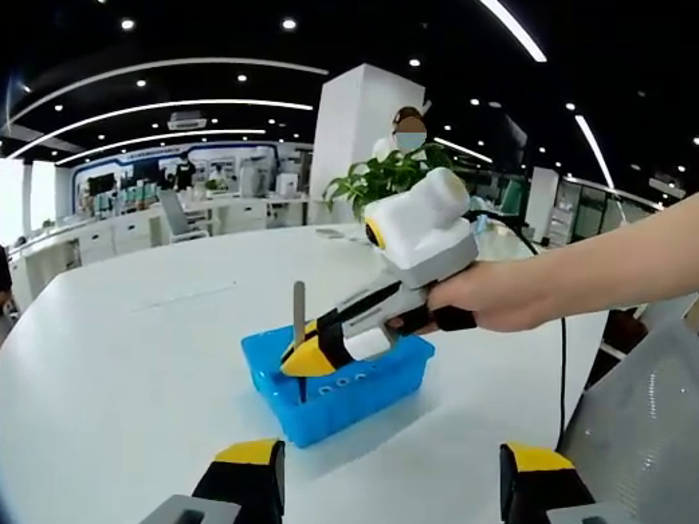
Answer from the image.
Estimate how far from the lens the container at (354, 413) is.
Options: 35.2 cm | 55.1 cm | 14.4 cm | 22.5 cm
22.5 cm
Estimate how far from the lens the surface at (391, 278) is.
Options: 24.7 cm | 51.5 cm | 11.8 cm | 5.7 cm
24.7 cm
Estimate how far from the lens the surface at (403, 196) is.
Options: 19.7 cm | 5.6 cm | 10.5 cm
19.7 cm
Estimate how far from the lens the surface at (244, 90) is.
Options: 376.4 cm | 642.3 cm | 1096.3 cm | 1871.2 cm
376.4 cm
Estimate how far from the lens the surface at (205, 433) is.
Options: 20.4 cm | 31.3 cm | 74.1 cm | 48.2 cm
20.4 cm
